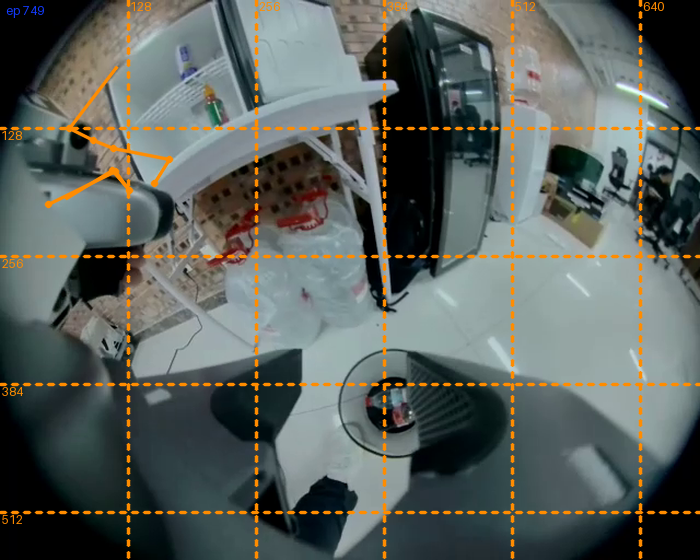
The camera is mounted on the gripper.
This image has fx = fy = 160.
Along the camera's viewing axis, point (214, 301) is 102cm out.
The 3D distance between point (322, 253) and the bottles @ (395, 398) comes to 50cm.
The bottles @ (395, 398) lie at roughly 44cm from the camera.
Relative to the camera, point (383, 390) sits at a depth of 47cm.
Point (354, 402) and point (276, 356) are 60cm apart.
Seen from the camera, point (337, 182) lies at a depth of 81cm.
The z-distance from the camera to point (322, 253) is 45cm.
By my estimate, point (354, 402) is 50cm from the camera.
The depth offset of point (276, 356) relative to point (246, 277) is -36cm.
